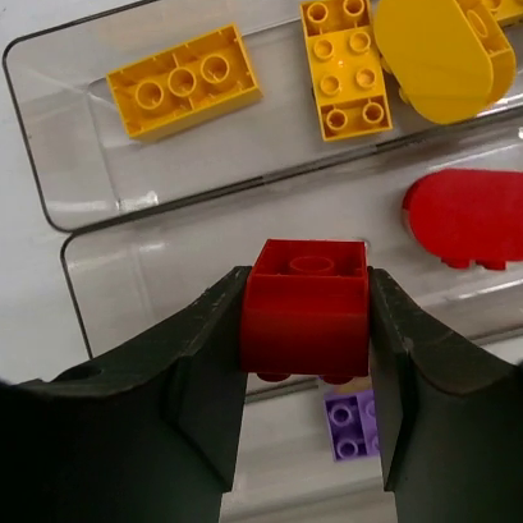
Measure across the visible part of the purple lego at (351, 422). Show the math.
True size ~ 2.9 cm
Edges: (348, 393), (355, 457)
Apparent size = sqrt((355 - 348)**2 + (457 - 393)**2) = 64 px
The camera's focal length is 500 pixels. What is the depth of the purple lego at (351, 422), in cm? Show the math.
Depth = focal length * true size / apparent size = 500 * 2.9 / 64 = 22.7 cm
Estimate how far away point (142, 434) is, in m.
0.061
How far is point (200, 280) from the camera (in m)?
0.249
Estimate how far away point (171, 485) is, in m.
0.073
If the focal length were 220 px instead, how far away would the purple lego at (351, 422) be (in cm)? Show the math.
Depth = focal length * true size / apparent size = 220 * 2.9 / 64 = 10.0 cm
